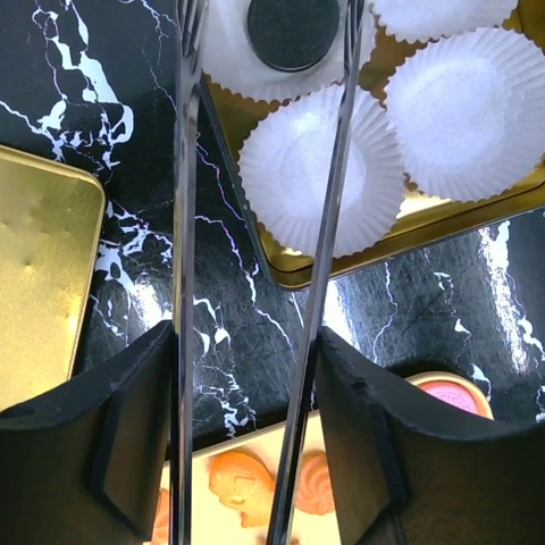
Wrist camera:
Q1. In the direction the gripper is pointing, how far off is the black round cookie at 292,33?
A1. 6.1 inches

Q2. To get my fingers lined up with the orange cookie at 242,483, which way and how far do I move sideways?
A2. left 0.2 inches

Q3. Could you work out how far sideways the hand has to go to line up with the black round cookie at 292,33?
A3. right 0.8 inches

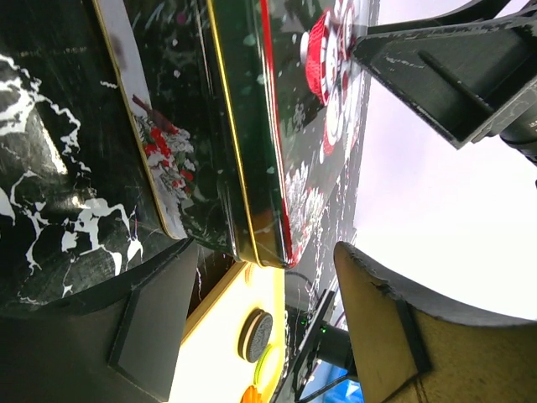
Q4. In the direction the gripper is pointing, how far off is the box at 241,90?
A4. 0.5 inches

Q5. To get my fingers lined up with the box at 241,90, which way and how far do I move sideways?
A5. left 0.3 inches

